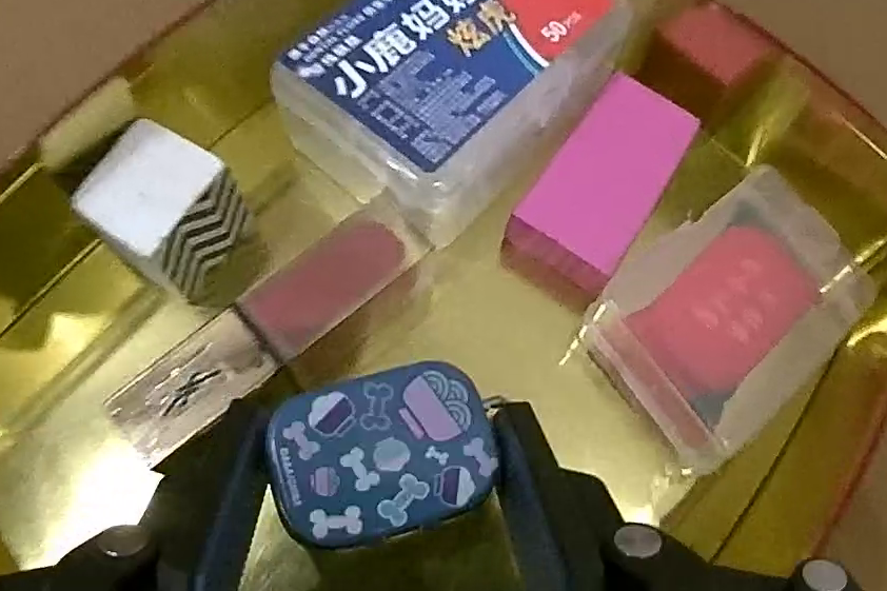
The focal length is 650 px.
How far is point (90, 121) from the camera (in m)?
0.146
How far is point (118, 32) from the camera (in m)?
0.229
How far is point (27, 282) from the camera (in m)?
0.160
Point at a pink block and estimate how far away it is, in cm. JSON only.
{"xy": [603, 182], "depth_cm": 16.4}
